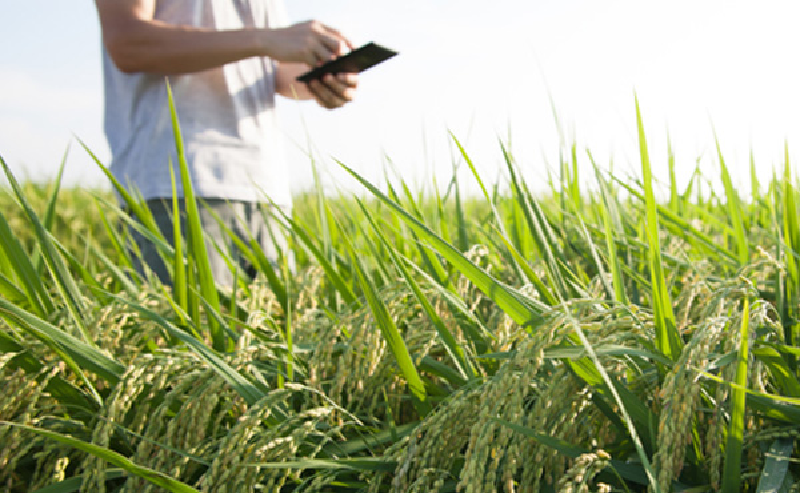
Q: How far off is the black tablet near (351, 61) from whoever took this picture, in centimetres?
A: 160.7 centimetres
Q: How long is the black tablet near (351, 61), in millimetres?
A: 164 millimetres
